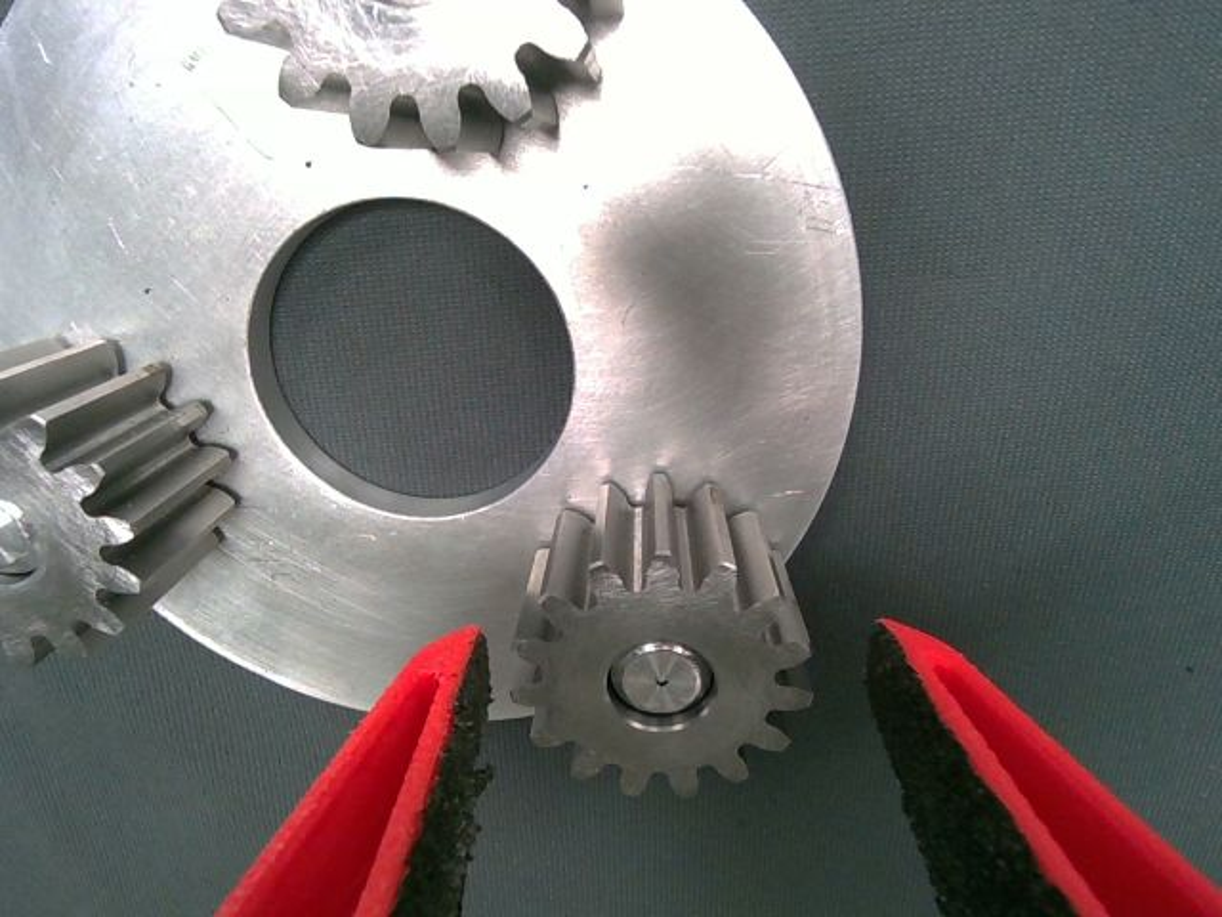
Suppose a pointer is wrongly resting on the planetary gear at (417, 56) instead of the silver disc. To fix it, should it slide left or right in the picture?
right
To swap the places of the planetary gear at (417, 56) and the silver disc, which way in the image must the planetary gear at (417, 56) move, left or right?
right
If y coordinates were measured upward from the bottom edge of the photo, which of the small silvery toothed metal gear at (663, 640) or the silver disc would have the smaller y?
the small silvery toothed metal gear
